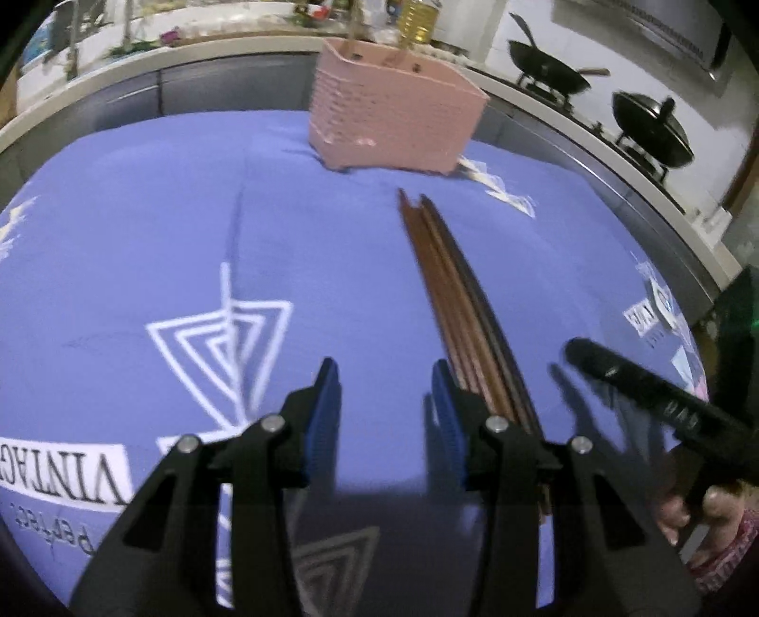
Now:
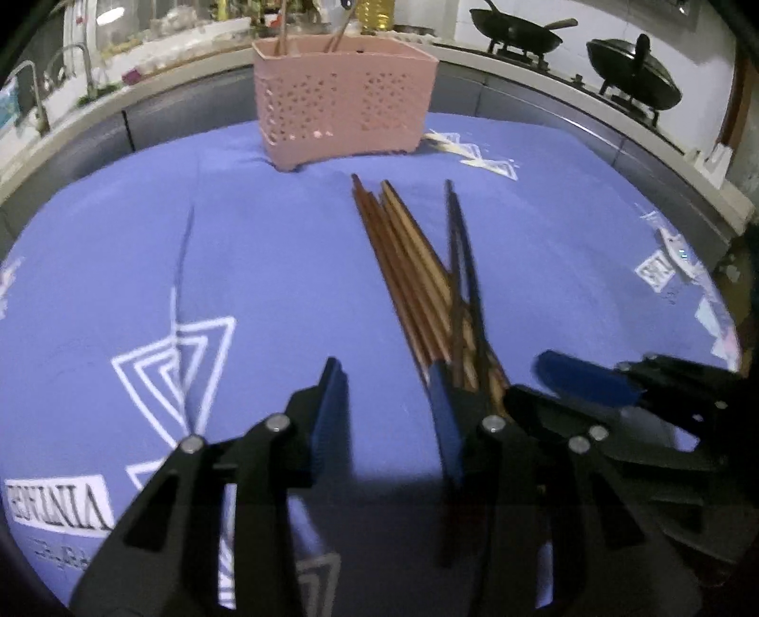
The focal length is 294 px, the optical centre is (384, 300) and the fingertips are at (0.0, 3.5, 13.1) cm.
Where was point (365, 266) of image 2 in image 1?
[412, 276]
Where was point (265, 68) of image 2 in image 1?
[338, 69]
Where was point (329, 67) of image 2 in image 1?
[396, 83]
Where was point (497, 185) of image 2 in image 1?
[517, 220]
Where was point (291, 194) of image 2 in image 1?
[339, 195]
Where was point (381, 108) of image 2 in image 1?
[431, 131]
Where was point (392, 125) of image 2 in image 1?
[436, 148]
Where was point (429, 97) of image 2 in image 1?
[472, 129]
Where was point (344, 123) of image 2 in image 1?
[396, 137]
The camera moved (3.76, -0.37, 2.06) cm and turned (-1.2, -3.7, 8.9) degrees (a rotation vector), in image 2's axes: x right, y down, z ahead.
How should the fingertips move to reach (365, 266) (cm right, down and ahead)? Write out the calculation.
In image 1: (412, 276)
Lens distortion: small
Corrected for the turn = (412, 276) rotated by (1.2, 3.7, -8.9) degrees = (427, 264)
Disparity in x = 427 − 365 = 62 px
Pixels from centre = 427 − 384 = 43 px
Depth = (focal length × move right − pixels from centre × move ahead) ÷ disparity = (294 × 3.76 − 43 × 2.06) ÷ 62 = (1105.44 − 88.58) ÷ 62 = 1016.86 ÷ 62 = 16.4 cm
Right of the camera = (x − centre x) × depth ÷ focal length = (365 − 384) × 16.4 ÷ 294 = -1.1 cm
Down from the camera = (y − centre y) × depth ÷ focal length = (266 − 300) × 16.4 ÷ 294 = -1.9 cm
Offset = (right, down, depth) − fingertips = (-1.1, -1.9, 16.4) − (0.0, 3.5, 13.1) = (-1.1, -5.4, 3.3) cm
Between the fingers? no
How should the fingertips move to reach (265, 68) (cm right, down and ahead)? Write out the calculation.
In image 1: (338, 69)
Lens distortion: too large to triangulate
Estimated depth ≈ 15.4 cm
Right of the camera ≈ -8.9 cm
Down from the camera ≈ -17.4 cm
Offset = (right, down, depth) − fingertips = (-8.9, -17.4, 15.4) − (0.0, 3.5, 13.1) = (-8.9, -20.9, 2.3) cm
Between the fingers? no
